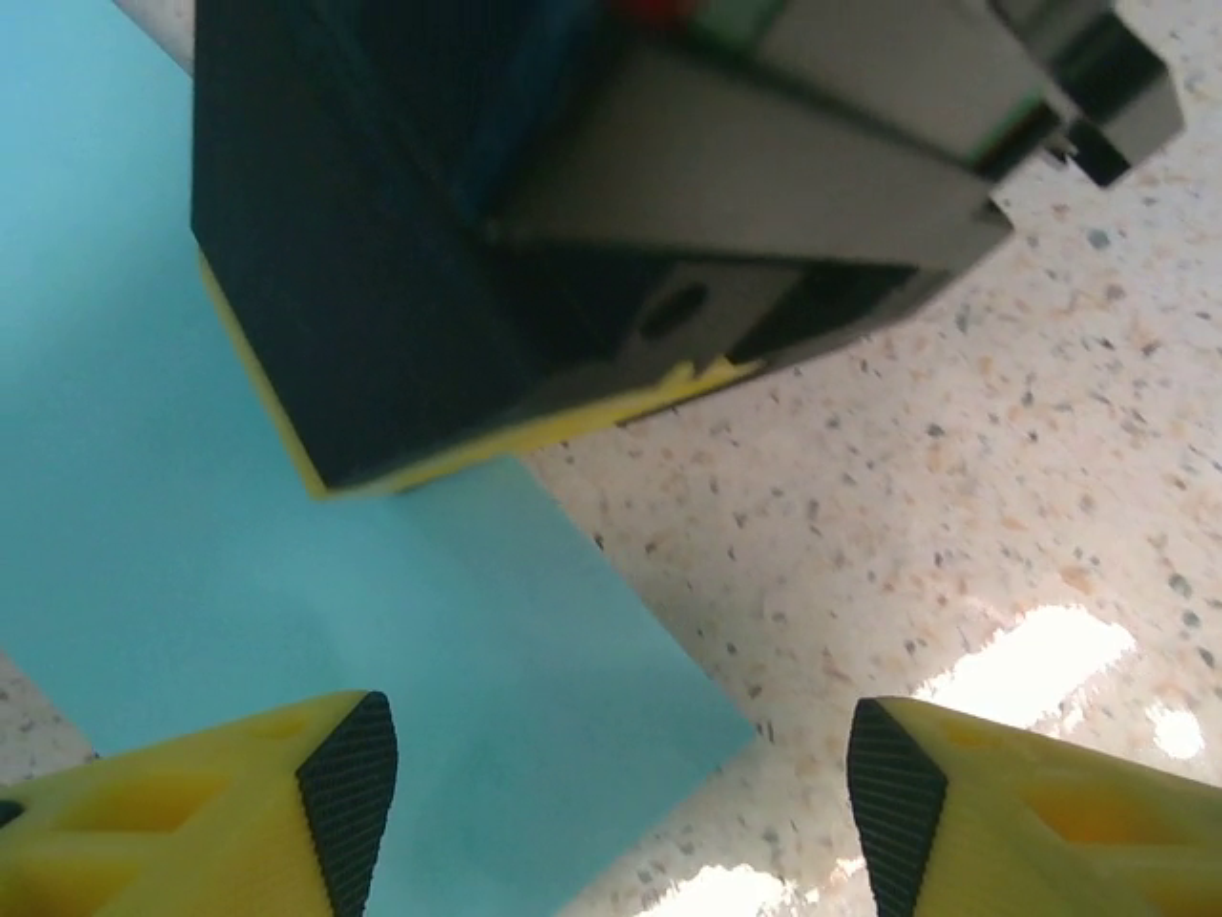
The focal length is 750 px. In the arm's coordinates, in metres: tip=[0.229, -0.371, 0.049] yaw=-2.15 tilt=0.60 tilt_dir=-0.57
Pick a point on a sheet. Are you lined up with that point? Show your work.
Sheet: at (172, 554)
Where the gripper would land if it went straight down: (623, 680)
Gap right in the picture ≈ -0.083 m
Gap up in the picture ≈ 0.021 m
Picture right, in the arm's axes = (cos(yaw), sin(yaw)) = (cos(-2.15), sin(-2.15)) = (-0.547, -0.837)
Picture up, in the arm's axes = (-sin(yaw), cos(yaw)) = (0.837, -0.547)
Move = gap right × picture right + gap up × picture up = -0.083 × (-0.547, -0.837) + 0.021 × (0.837, -0.547) = (0.063, 0.058) m
Target = tip + move = (0.229, -0.371) + (0.063, 0.058) = (0.292, -0.313) m
Distance to move = √(0.063² + 0.058²) = 0.086 m
Lined up (within 0.02 m)? 0.086 ≥ 0.02, so no
